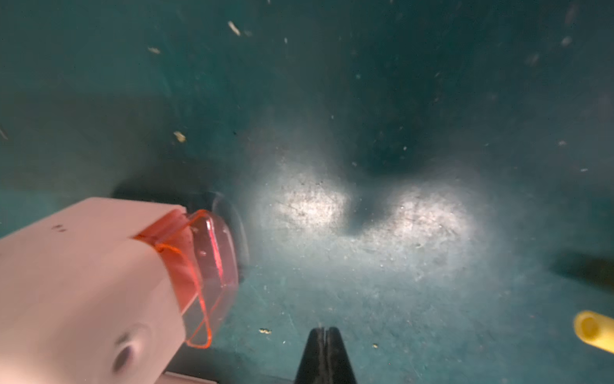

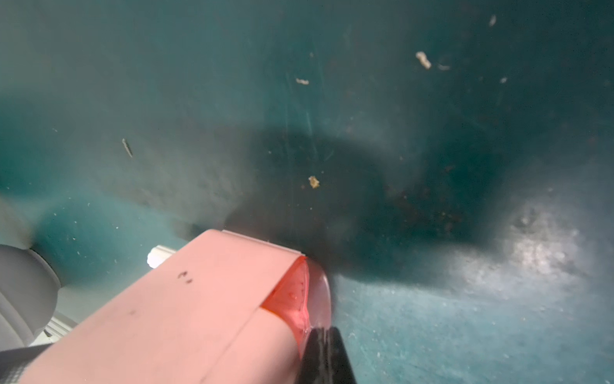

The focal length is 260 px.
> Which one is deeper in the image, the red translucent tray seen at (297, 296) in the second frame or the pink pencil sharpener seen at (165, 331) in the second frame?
The red translucent tray is the farther one.
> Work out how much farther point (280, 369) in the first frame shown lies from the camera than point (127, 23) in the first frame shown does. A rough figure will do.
7cm more distance.
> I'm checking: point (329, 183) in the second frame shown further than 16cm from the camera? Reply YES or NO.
NO
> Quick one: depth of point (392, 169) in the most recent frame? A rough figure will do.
8cm or so.
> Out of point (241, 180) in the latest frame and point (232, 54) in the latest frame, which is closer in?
It looks like point (232, 54) in the latest frame is nearer.
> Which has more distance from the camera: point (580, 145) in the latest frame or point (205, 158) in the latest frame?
point (205, 158) in the latest frame
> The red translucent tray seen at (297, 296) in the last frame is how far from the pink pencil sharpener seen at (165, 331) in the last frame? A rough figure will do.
Just about 5cm.
